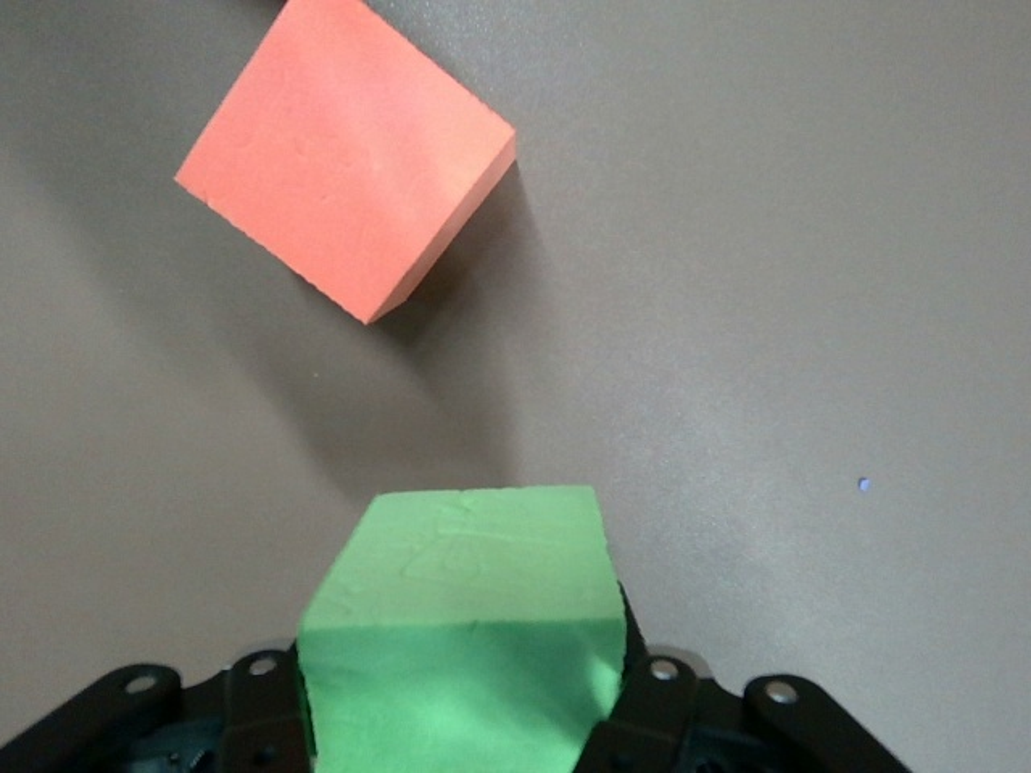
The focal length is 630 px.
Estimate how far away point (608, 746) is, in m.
0.09
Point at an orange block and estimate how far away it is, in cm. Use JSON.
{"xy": [348, 153], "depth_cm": 15.2}
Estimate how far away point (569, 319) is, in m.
0.22
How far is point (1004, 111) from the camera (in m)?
0.20
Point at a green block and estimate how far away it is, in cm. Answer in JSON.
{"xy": [461, 627], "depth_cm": 10.8}
